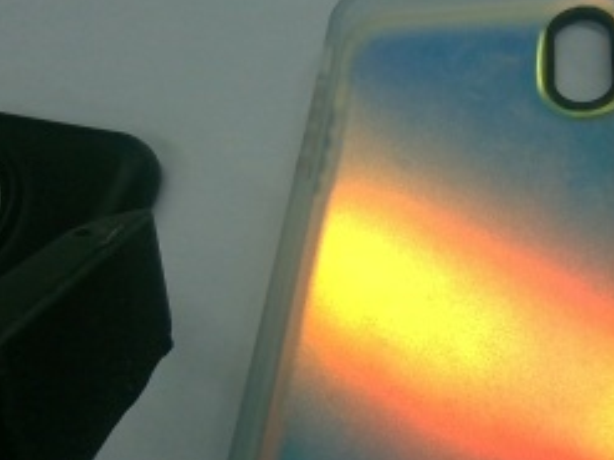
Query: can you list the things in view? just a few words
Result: iridescent phone case, black angular parts, pale surface
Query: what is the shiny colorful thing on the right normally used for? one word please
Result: protection
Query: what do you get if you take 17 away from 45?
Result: 45 minus 17 is 28.
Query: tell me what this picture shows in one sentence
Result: a close-up of a clear-edged phone case with a glowing yellow, orange and blue sheen on a pale grey surface, with some dark black shapes on the left.
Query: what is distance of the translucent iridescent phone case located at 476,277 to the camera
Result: 0.104 metres.
